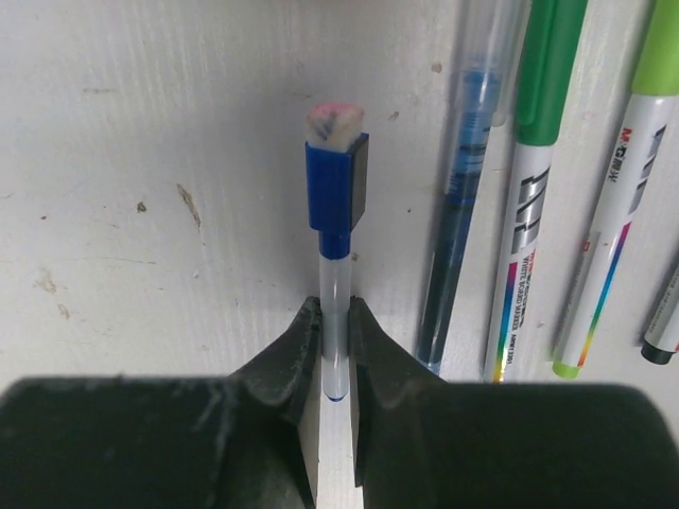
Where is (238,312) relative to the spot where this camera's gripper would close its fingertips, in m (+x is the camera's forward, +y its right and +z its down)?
(0.005, -0.037, 0.003)

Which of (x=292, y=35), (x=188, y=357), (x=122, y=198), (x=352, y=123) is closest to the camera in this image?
(x=352, y=123)

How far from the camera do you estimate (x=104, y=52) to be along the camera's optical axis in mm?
112

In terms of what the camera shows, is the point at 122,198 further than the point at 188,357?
No

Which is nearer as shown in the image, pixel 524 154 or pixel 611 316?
pixel 524 154

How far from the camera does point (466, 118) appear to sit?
112mm

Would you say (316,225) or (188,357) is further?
(188,357)

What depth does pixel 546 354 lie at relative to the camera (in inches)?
6.22

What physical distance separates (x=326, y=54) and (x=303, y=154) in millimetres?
28

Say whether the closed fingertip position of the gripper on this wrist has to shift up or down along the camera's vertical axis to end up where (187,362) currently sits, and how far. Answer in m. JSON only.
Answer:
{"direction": "down", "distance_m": 0.025}

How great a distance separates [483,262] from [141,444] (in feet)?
0.413

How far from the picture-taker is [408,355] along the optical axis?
0.091 meters

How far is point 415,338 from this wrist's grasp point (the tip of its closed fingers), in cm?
3.3

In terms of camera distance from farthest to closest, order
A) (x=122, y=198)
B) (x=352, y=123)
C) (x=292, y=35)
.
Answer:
(x=122, y=198) → (x=292, y=35) → (x=352, y=123)

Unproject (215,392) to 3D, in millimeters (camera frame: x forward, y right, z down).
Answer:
(34, -10, 11)

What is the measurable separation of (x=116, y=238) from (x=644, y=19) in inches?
6.58

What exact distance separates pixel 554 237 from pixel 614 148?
0.101 ft

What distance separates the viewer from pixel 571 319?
0.142 m

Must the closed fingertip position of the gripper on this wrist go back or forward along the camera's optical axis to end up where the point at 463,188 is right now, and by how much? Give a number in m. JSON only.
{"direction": "back", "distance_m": 0.030}

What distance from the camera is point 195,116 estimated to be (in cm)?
12.0

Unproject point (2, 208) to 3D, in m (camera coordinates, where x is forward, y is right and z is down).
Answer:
(0.137, -0.114, -0.016)

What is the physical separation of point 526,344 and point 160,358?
0.145 m

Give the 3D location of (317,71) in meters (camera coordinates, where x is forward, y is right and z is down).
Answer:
(0.113, -0.006, -0.051)

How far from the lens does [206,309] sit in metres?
0.154

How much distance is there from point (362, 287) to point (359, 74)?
7.0 cm

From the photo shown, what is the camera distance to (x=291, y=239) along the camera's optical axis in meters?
0.138

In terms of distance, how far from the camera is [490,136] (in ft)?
0.389
